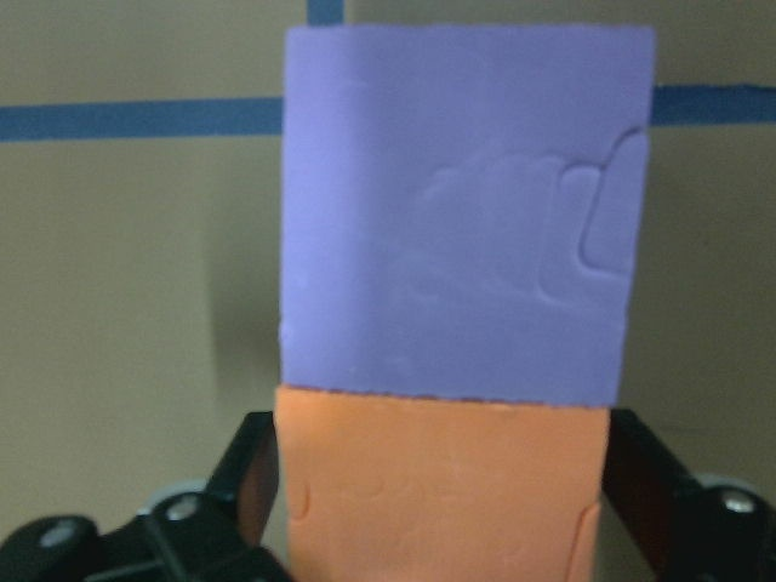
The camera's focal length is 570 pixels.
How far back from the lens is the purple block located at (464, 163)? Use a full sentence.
From where the picture was taken, the purple block located at (464, 163) is about 8.8 cm away.
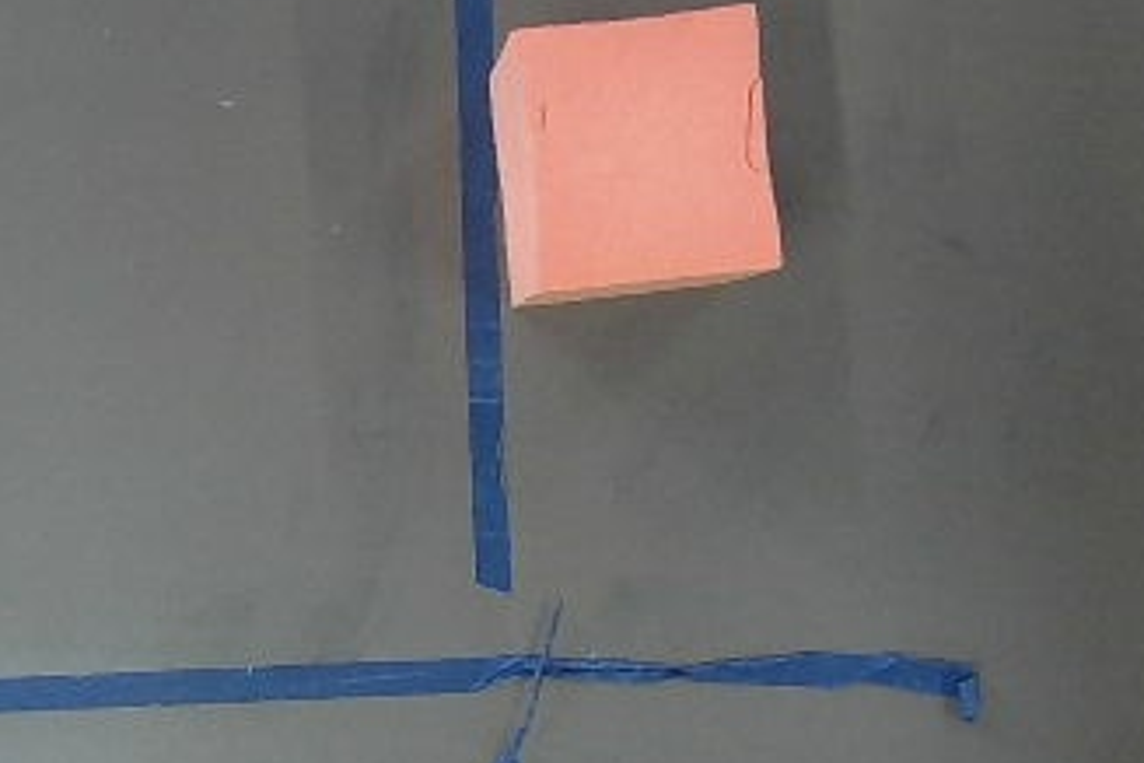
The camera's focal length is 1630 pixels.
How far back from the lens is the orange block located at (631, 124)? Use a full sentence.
From where the picture was taken, the orange block located at (631, 124) is about 39.0 cm away.
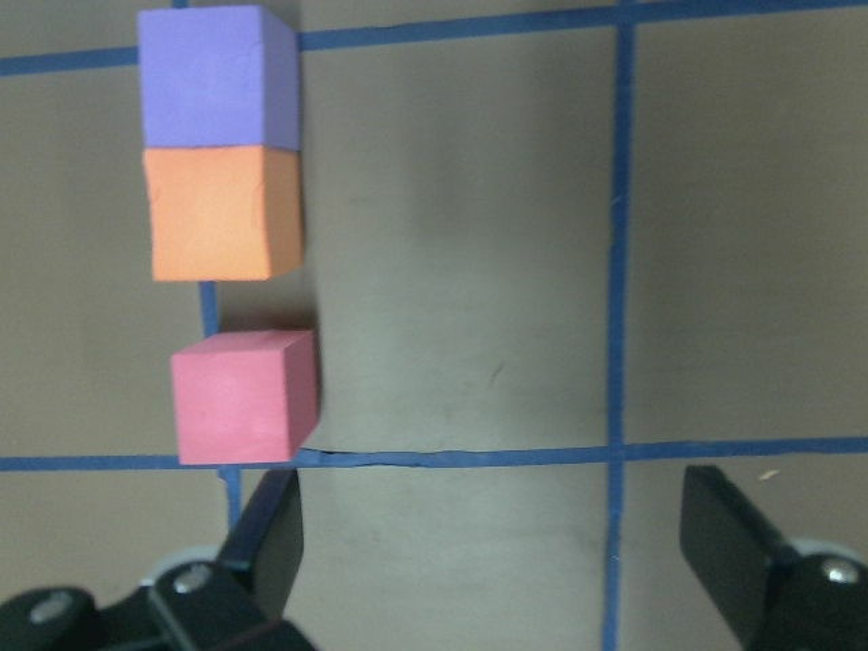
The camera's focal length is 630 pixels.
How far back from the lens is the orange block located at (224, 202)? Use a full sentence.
From where the picture was taken, the orange block located at (224, 202) is about 29.7 cm away.
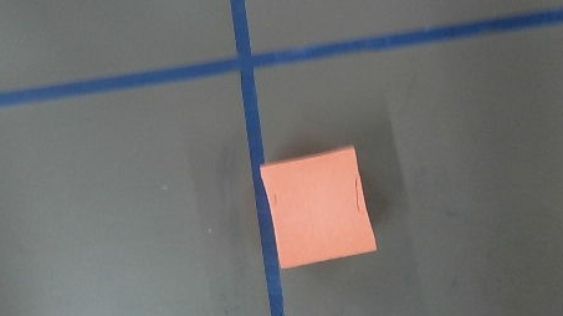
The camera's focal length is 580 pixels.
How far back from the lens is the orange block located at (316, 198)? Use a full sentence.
From where the picture was taken, the orange block located at (316, 198) is about 35.2 cm away.
